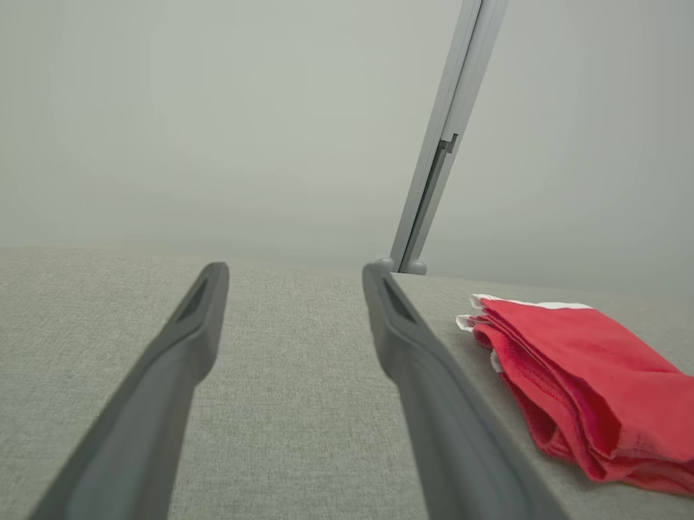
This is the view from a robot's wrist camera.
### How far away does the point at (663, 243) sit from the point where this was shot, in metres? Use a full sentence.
Along the camera's viewing axis, the point at (663, 243) is 0.825 m out.

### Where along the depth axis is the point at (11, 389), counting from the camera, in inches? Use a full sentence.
The distance between the lens and the point at (11, 389) is 7.8 in.

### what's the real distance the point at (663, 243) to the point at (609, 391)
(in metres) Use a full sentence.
As the crow flies, the point at (663, 243) to the point at (609, 391) is 0.793 m.

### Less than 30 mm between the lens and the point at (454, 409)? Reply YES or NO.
NO

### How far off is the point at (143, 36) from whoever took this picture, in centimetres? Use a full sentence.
The point at (143, 36) appears at a camera distance of 50.3 cm.

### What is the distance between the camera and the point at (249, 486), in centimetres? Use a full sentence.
The point at (249, 486) lies at roughly 18.6 cm from the camera.

